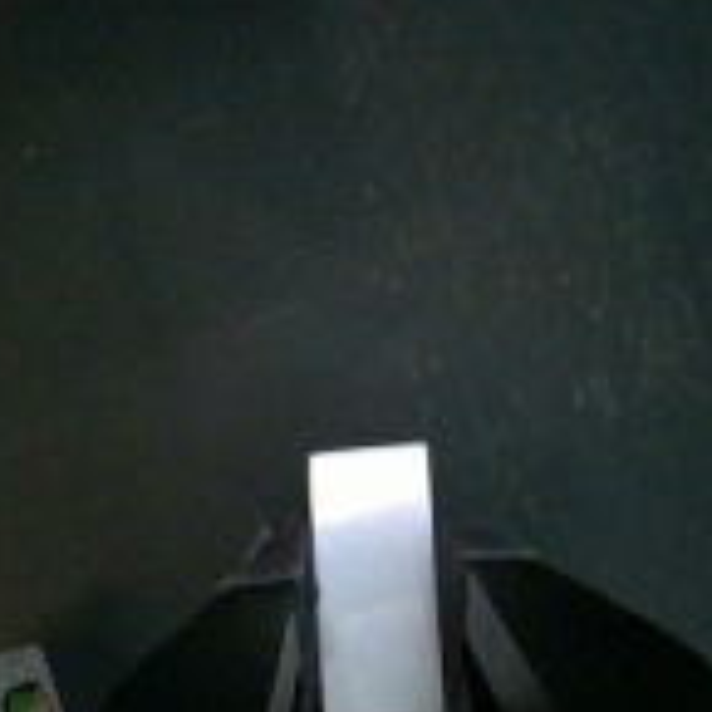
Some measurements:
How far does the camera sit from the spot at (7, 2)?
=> 225 millimetres.
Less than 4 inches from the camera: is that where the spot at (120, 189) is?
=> No.
